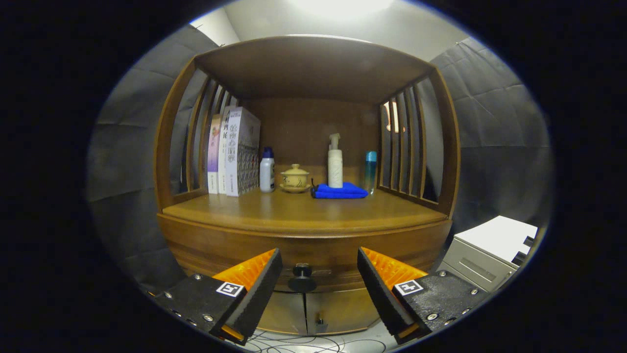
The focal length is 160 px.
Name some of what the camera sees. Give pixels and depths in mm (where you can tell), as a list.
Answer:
- pump bottle (335,163): 459 mm
- grey cabinet (490,252)
- teal bottle (371,170): 465 mm
- folded blue cloth (340,191): 391 mm
- countertop (303,211): 284 mm
- blue cap (268,152): 412 mm

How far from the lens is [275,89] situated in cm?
42.3

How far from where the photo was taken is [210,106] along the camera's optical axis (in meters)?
0.304

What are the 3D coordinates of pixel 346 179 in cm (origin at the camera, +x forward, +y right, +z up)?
(55.9, 9.9, 1.5)

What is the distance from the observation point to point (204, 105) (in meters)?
0.278

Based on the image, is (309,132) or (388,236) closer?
(388,236)

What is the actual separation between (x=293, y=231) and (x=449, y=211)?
27.9 cm

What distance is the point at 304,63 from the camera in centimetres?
27.5

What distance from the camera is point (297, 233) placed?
0.199 m

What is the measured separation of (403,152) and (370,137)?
0.588ft

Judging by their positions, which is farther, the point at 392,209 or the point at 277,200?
the point at 277,200

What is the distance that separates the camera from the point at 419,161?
0.325 metres

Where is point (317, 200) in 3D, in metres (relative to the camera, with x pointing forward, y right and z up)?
(0.365, -0.001, -0.045)

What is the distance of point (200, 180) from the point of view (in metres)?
0.325

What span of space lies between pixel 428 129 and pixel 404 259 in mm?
331

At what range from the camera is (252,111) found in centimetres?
49.4

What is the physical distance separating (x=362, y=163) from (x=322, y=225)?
40.0cm

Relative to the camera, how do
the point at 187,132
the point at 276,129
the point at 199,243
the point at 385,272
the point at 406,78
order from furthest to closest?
1. the point at 276,129
2. the point at 406,78
3. the point at 187,132
4. the point at 199,243
5. the point at 385,272
